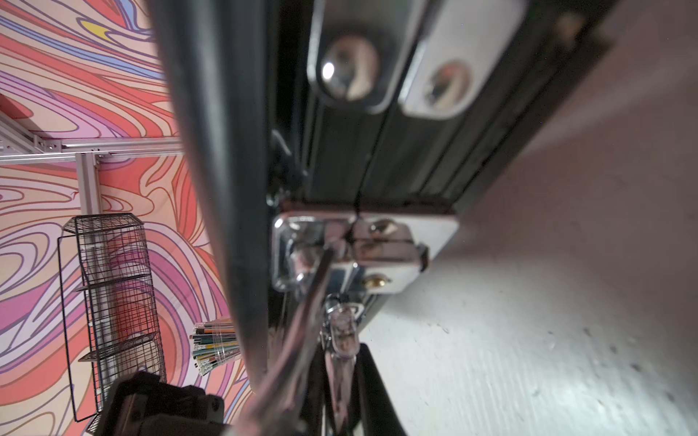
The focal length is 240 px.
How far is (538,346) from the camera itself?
93 mm

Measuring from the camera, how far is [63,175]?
1.870 feet

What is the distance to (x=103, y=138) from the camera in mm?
613

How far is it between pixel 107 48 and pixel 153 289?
461mm

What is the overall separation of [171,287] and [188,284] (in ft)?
0.12

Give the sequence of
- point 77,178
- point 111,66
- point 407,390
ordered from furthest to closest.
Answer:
point 77,178 → point 111,66 → point 407,390

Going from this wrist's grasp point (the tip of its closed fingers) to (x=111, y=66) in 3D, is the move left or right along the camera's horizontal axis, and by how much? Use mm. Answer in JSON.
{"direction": "left", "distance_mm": 418}

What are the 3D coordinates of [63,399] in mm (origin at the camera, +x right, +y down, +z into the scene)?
(-549, 337, 484)

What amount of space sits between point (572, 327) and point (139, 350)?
73.1cm

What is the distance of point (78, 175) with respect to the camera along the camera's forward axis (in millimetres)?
573

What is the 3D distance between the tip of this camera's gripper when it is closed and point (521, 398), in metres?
0.08

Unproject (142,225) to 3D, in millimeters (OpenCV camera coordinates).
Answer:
(-468, 17, 582)

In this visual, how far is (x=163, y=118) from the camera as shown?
0.61 metres

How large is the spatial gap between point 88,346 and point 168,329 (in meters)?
0.14

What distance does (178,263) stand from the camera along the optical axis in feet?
2.05

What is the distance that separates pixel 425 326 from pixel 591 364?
76mm

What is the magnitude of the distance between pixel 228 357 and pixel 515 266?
520 mm

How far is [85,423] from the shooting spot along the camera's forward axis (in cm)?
49.2

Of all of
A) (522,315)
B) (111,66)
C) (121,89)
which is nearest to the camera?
(522,315)

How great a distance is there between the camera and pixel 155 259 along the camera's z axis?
60.4cm

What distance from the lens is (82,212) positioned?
0.56 m

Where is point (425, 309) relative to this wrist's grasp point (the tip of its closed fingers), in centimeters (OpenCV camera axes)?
(5.1, 0.0, 5.0)

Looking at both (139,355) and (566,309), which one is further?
(139,355)

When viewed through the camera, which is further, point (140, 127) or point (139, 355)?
point (140, 127)

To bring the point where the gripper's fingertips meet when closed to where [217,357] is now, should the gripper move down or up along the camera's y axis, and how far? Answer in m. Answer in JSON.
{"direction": "down", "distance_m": 0.191}

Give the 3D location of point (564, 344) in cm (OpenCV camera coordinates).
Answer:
(7.9, 4.1, 8.5)

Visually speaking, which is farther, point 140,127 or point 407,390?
point 140,127
